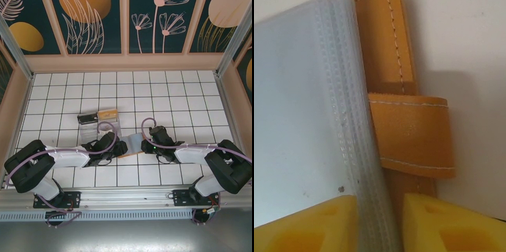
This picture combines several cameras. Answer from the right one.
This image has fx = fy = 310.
In this image, is the orange-brown closing strap @ (411,136) narrower than 3.5 centimetres? Yes or no?
Answer:
yes
